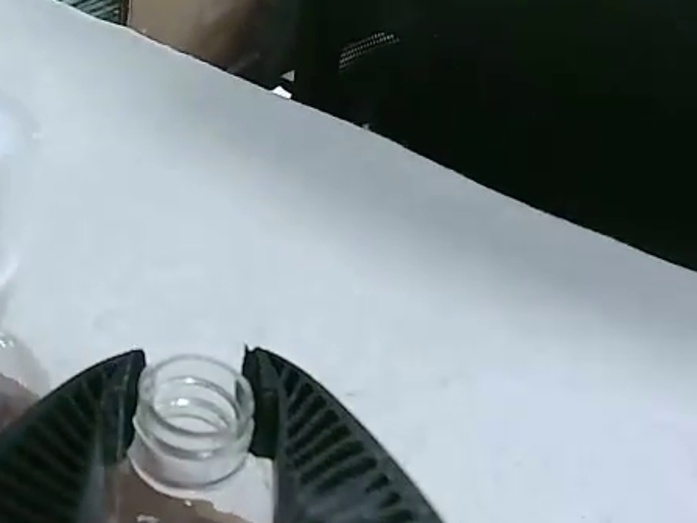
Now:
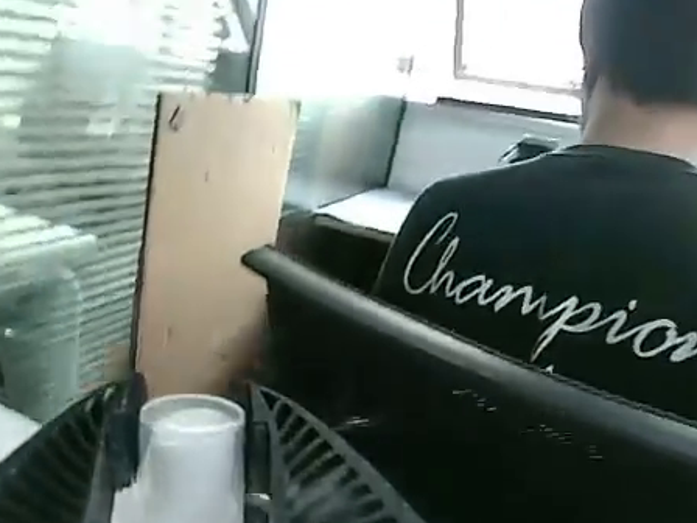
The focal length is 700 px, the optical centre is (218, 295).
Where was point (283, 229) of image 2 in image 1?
out of view
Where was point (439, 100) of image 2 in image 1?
out of view
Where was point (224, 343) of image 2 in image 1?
out of view
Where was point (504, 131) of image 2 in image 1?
out of view
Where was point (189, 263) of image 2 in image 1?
out of view
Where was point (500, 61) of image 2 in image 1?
out of view
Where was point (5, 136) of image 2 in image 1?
out of view
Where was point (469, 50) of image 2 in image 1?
out of view
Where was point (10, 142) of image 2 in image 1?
out of view
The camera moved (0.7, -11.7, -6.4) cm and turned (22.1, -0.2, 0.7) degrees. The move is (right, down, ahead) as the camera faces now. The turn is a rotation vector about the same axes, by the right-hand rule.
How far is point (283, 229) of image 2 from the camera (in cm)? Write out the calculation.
Match in image 1: out of view, so can't triangulate
Depth ~ 125.1 cm
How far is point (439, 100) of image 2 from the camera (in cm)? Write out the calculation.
Match in image 1: out of view, so can't triangulate
Depth ~ 155.5 cm
